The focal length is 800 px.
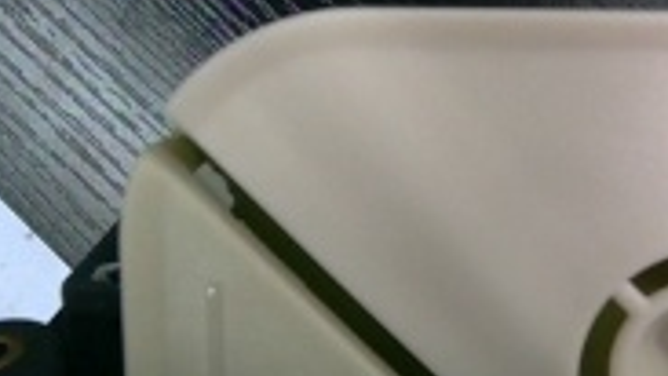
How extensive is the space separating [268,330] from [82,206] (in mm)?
127

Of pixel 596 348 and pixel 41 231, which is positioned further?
pixel 41 231

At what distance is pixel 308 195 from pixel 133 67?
0.122 m

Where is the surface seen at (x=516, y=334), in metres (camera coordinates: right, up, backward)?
(0.015, -0.012, -0.065)

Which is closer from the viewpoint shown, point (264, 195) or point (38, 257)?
point (264, 195)

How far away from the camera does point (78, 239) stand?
0.187 m

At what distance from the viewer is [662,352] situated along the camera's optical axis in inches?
2.50

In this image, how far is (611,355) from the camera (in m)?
0.064

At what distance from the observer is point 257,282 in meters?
0.069

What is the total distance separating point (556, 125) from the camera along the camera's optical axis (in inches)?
2.43

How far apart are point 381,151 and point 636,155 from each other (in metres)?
0.021

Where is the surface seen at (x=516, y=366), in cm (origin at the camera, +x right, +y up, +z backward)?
(1.5, -1.5, -6.6)

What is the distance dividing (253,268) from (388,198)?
0.013 metres

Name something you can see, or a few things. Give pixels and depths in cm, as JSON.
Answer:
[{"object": "jug", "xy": [574, 312], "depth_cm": 6.4}]

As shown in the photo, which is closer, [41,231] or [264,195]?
[264,195]

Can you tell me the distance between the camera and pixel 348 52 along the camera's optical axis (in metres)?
0.064

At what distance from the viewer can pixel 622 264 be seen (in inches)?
2.47

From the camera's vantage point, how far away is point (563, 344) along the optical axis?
0.065m
